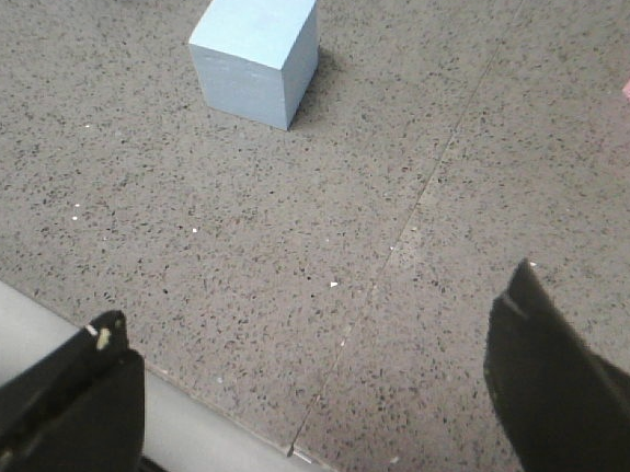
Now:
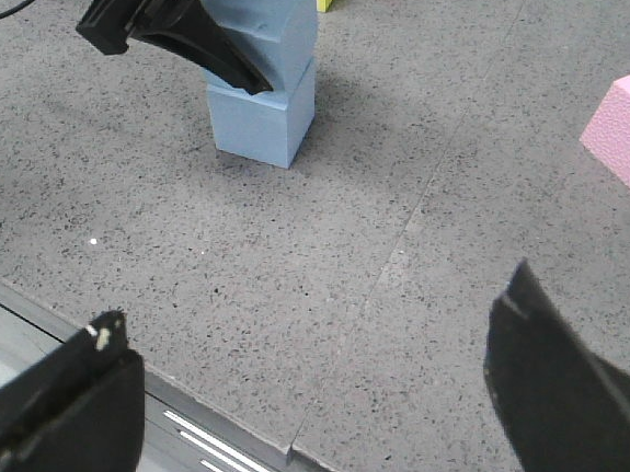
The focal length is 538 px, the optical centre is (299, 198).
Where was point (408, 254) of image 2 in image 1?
[421, 231]
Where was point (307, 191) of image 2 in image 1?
[309, 157]
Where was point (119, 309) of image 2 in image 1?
[107, 297]
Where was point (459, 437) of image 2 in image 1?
[472, 438]
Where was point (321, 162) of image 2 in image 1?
[325, 122]
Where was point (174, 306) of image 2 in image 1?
[165, 292]
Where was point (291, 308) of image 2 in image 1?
[292, 294]
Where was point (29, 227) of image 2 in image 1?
[4, 202]
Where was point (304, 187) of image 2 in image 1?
[305, 153]
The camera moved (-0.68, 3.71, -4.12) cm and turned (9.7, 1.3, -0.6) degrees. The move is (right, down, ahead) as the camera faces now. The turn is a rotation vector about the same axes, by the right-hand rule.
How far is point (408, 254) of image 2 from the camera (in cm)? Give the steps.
Same point in image 1: (421, 231)
Lens distortion: small
Without the rotation = (421, 231) rotated by (-9.7, -1.3, 0.6) degrees = (410, 325)
Parallax in y = 325 − 254 = 71 px
Pixels from centre = 325 − 198 = 127 px
Depth = (focal length × move down − pixels from centre × move ahead) ÷ parallax = (538 × 3.71 − 127 × (-4.12)) ÷ 71 = (1995.98 − (-523.24)) ÷ 71 = 2519.22 ÷ 71 = 35.5 cm
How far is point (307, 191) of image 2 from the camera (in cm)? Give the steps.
Same point in image 1: (309, 157)
Lens distortion: small
Without the rotation = (309, 157) rotated by (-9.7, -1.3, 0.6) degrees = (297, 248)
Parallax in y = 248 − 191 = 57 px
Pixels from centre = 248 − 198 = 50 px
Depth = (focal length × move down − pixels from centre × move ahead) ÷ parallax = (538 × 3.71 − 50 × (-4.12)) ÷ 57 = (1995.98 − (-206)) ÷ 57 = 2201.98 ÷ 57 = 38.6 cm
